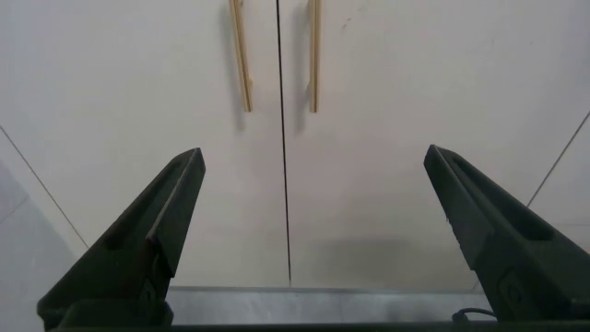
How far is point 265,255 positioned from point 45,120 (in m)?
0.414

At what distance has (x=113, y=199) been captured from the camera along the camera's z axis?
18.86 inches

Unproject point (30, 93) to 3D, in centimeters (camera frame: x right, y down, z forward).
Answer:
(-31.8, -9.4, 35.8)

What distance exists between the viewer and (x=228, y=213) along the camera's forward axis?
0.504 metres

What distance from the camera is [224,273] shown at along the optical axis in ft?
2.094

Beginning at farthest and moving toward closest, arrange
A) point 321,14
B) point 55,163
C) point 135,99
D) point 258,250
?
point 258,250, point 55,163, point 135,99, point 321,14

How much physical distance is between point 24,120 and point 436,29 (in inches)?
20.25

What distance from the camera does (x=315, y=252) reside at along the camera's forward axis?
584 mm

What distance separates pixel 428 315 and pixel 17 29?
3.007 ft

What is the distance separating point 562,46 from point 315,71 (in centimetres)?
27.7

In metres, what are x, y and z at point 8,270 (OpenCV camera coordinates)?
(-0.449, 0.159, 0.465)

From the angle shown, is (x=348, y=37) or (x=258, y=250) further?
(x=258, y=250)

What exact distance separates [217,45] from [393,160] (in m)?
0.279

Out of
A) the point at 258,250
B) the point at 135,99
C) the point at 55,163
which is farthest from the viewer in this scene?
the point at 258,250

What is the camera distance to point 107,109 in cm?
37.2

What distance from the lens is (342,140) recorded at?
1.329 feet

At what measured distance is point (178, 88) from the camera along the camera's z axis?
0.354 metres

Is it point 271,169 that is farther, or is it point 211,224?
point 211,224

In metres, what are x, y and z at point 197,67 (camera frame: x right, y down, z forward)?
(-0.107, -0.117, 0.337)

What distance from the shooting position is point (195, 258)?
1.963 feet

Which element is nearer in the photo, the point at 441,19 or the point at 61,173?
the point at 441,19

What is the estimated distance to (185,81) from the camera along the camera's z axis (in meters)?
0.348

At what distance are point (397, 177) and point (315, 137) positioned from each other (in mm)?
148
